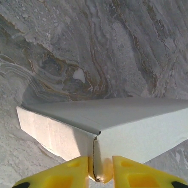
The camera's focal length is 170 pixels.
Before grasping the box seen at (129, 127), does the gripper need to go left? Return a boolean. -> false
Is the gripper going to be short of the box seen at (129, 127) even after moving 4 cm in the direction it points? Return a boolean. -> false
